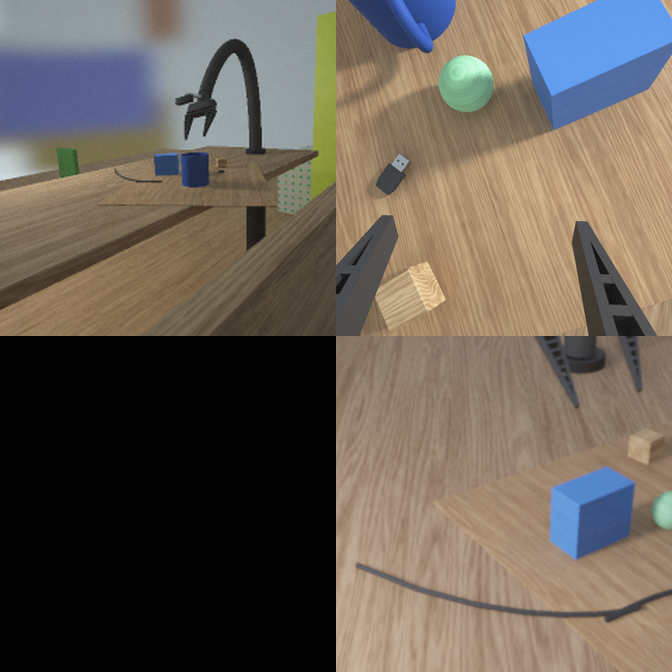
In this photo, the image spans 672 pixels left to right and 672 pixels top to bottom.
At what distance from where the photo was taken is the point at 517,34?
26.0cm

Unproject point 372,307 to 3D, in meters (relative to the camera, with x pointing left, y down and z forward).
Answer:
(0.106, 0.112, 0.242)

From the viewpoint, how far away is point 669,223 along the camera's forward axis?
21.3cm

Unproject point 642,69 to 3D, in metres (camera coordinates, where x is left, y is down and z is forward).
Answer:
(-0.086, -0.061, 0.188)

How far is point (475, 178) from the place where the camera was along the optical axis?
24.5cm

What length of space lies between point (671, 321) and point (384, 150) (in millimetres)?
256

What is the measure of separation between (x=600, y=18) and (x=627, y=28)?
1.6cm

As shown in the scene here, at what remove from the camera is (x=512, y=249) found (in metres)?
0.230

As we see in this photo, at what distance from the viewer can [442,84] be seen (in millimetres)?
224

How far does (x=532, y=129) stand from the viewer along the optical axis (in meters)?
0.243

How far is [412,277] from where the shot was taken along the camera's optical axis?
208 millimetres

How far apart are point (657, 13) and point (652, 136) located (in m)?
0.087

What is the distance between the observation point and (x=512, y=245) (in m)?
0.230

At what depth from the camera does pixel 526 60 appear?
25.4 cm

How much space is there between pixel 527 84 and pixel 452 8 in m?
0.101

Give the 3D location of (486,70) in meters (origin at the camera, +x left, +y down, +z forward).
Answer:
(0.013, -0.073, 0.226)
